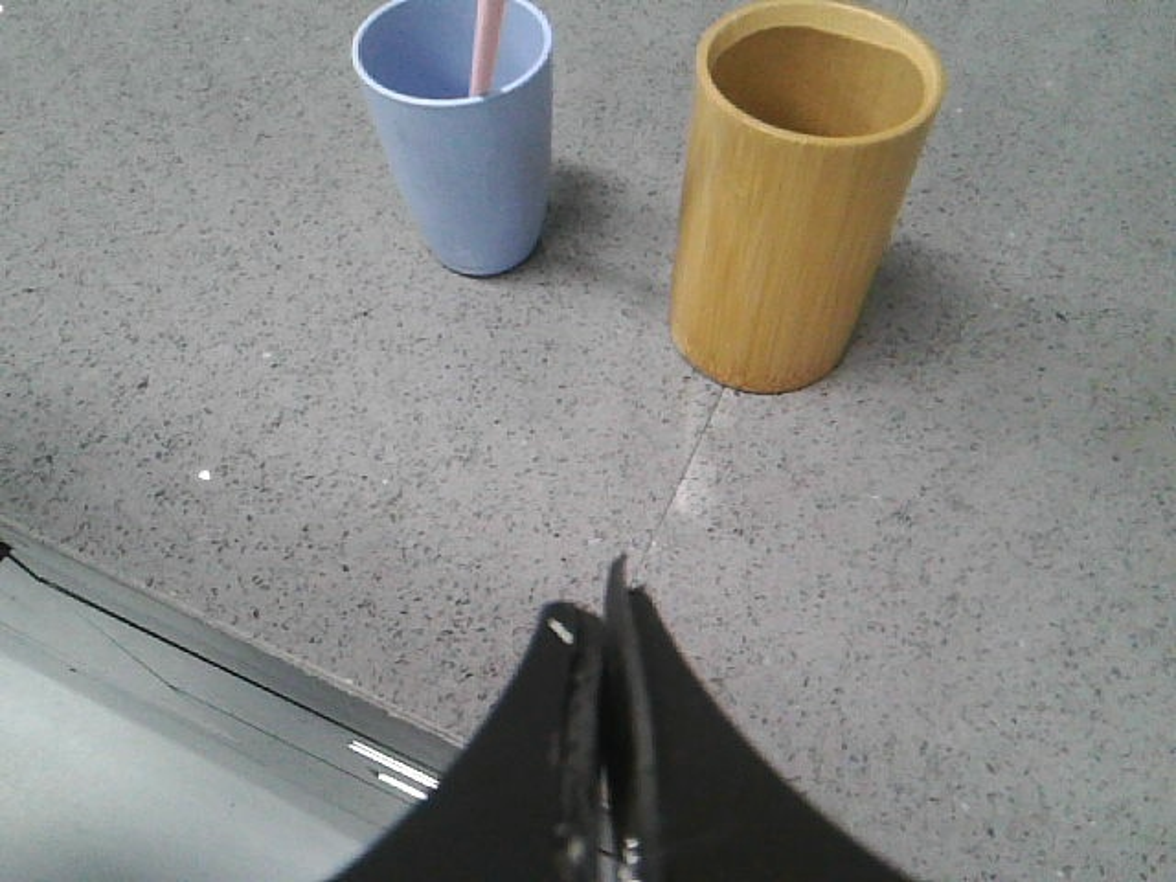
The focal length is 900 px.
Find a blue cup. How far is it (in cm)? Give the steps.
Location: (458, 127)
Endpoints: (379, 138), (550, 138)
Span in pixels = 550 - 379 = 171 px
True span ~ 7.0 cm
Depth = focal length * true span / span in pixels = 900 * 7.0 / 171 = 36.8 cm
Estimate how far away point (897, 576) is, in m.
0.340
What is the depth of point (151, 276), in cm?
43.4
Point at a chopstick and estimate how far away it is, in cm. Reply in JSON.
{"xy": [489, 45], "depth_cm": 31.7}
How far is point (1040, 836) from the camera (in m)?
0.289
